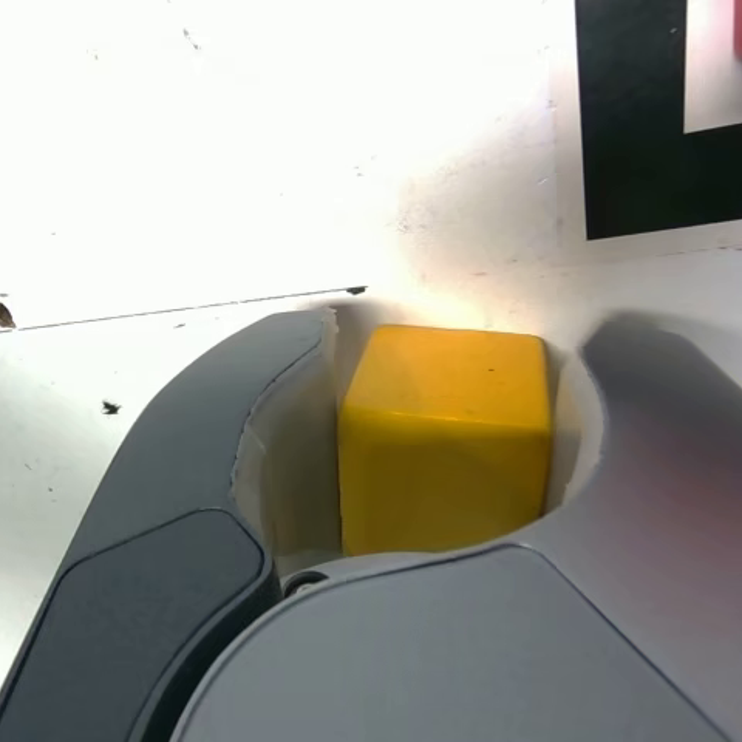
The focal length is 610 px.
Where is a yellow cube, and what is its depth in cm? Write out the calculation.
Pixel: (445, 413)
Endpoints: (339, 440), (549, 440)
Size in the image = 549 - 339 = 210 px
Real size ~ 4.0 cm
Depth = focal length * real size / size in the image = 610 * 4.0 / 210 = 11.6 cm
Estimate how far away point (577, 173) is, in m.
0.123
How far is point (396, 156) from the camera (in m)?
0.131
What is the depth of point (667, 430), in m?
0.078
